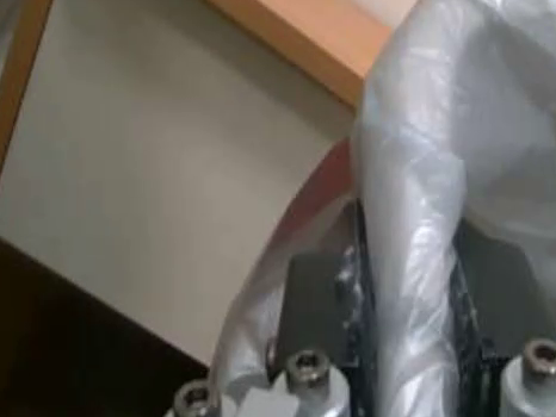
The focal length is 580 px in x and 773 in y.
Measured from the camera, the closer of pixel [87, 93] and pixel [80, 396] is pixel [87, 93].
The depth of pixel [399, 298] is 11.7 centimetres.
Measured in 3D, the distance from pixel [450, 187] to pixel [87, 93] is 24.8 centimetres.
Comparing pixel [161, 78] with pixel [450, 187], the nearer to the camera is pixel [450, 187].
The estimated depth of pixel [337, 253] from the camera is 12.8 centimetres.
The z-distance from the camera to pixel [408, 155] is 13.0 centimetres.
